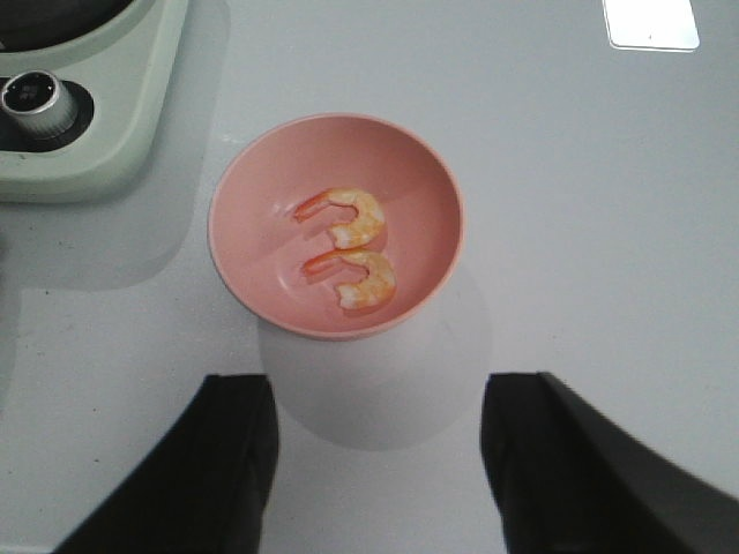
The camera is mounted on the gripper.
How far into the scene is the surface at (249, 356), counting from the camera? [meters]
Maybe 0.331 m.
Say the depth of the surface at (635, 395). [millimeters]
Depth: 323 mm.
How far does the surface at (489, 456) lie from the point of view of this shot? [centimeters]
Depth: 10.7 cm.
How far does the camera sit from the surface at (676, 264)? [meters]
0.356 m from the camera.
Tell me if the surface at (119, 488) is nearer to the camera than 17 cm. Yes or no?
Yes
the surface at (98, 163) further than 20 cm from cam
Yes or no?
Yes
